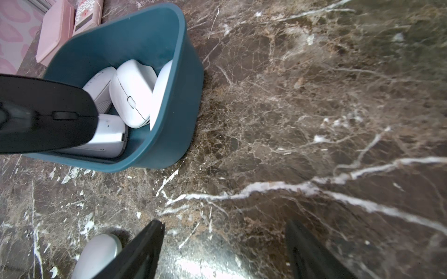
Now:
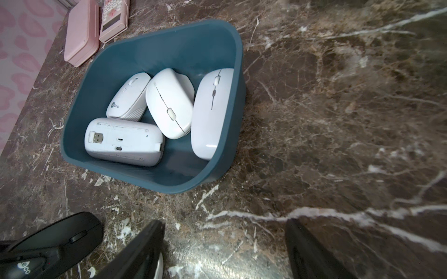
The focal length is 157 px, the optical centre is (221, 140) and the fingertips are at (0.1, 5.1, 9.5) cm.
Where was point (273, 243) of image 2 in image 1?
[227, 221]
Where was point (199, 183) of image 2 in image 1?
[149, 163]
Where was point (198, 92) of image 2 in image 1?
[157, 79]
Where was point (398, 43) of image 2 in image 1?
[340, 20]
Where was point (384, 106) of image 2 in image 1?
[328, 79]
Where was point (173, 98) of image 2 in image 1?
[133, 86]
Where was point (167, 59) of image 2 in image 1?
[131, 51]
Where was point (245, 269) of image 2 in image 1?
[200, 250]
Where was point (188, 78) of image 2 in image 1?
[152, 69]
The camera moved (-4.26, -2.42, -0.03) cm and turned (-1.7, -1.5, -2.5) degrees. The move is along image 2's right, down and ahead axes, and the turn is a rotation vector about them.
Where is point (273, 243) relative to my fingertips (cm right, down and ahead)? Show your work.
In image 1: (227, 221)
Lens distortion: small
Corrected for the turn = (227, 221) rotated by (1.7, 1.5, 2.5) degrees = (228, 216)
Shift in x = 228 - 273 = -45 px
Pixels from centre = 228 - 221 = 7 px
Depth = (focal length × move right - pixels from centre × move ahead) / shift = (157 × (-4.26) - 7 × (-0.03)) / (-45) = (-668.82 - (-0.21)) / (-45) = -668.61 / (-45) = 14.9 cm
Right of the camera ≈ 4.9 cm
Down from the camera ≈ 9.2 cm
Offset = (right, down, depth) - fingertips = (4.9, 9.2, 14.9) - (0.1, 5.1, 9.5) = (4.8, 4.1, 5.4) cm
Between the fingers? no
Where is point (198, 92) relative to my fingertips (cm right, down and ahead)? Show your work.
In image 1: (157, 79)
Lens distortion: small
Corrected for the turn = (157, 79) rotated by (1.7, 1.5, 2.5) degrees = (164, 72)
Shift in x = 164 - 198 = -34 px
Pixels from centre = 164 - 221 = -57 px
Depth = (focal length × move right - pixels from centre × move ahead) / shift = (157 × (-4.26) - (-57) × (-0.03)) / (-34) = (-668.82 - 1.71) / (-34) = -670.53 / (-34) = 19.7 cm
Right of the camera ≈ -3.0 cm
Down from the camera ≈ -5.6 cm
Offset = (right, down, depth) - fingertips = (-3.0, -5.6, 19.7) - (0.1, 5.1, 9.5) = (-3.1, -10.7, 10.2) cm
Between the fingers? no
